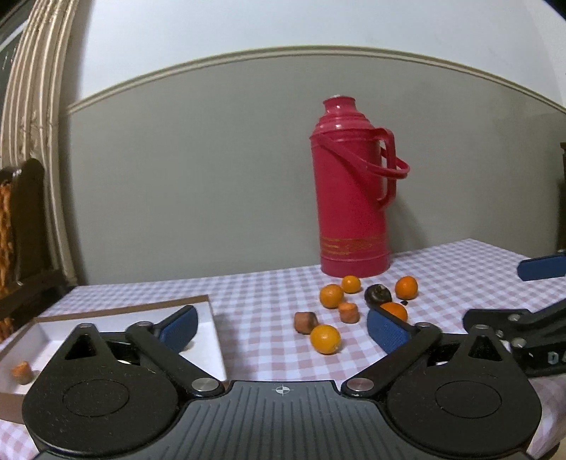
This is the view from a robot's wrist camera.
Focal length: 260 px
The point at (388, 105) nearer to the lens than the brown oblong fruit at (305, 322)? No
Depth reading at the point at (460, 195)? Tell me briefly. The depth at the point at (460, 195) is 0.633 meters.
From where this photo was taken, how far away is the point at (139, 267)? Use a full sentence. The estimated depth of the point at (139, 267) from the camera is 0.643 meters.
